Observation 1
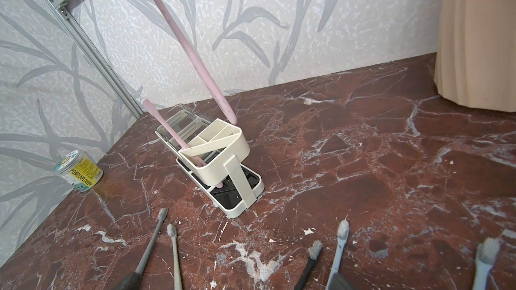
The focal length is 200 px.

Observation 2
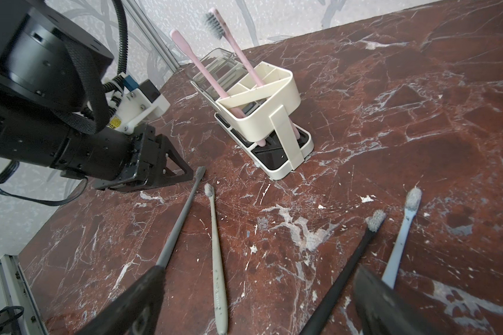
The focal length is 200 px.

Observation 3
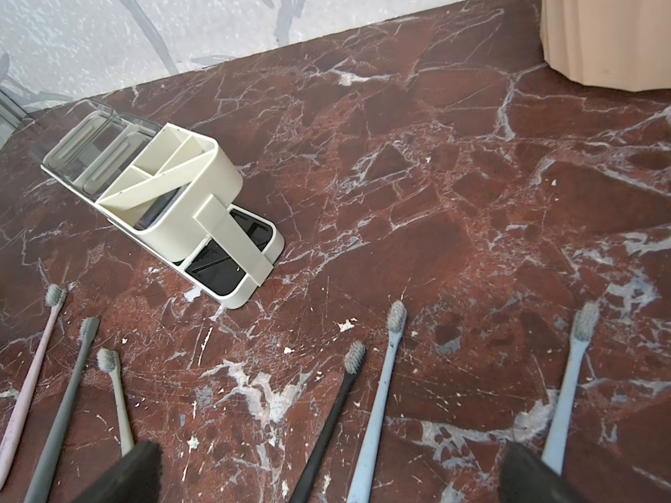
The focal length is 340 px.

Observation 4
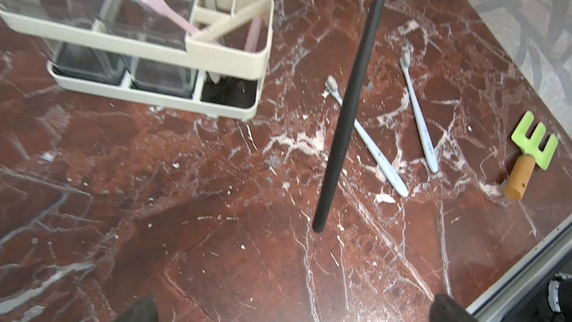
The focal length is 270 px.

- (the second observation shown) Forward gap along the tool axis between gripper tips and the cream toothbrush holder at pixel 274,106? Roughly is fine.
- 0.15 m from the fingertips.
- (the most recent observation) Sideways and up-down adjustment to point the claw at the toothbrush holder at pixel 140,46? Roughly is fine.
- Jog 0.13 m to the left and 0.06 m up.
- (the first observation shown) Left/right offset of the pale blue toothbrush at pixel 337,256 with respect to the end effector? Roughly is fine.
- Close to 0.12 m to the right.
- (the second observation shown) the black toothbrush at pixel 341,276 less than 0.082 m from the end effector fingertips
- No.
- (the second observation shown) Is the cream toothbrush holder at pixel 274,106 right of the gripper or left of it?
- Right, as far as I can tell.
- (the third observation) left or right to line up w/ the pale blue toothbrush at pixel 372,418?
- Confirmed: right.
